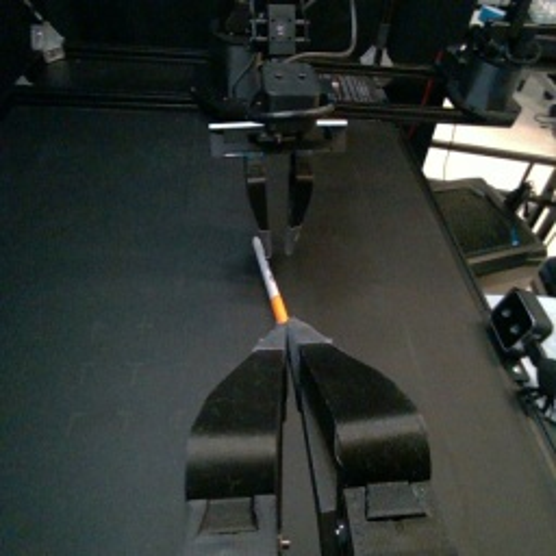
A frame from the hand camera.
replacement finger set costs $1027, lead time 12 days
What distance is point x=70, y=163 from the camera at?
53.4 cm
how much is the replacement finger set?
The replacement finger set costs $1027.
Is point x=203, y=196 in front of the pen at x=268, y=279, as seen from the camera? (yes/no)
No
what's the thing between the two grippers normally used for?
It looks like a marker, so it's for writing or drawing.
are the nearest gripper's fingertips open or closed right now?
closed, or nearly so
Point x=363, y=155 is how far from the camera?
63.3 cm
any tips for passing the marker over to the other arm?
Keep hold of it until the other gripper has a firm grip on the free end, then let go.
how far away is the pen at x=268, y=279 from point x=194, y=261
10.2 cm
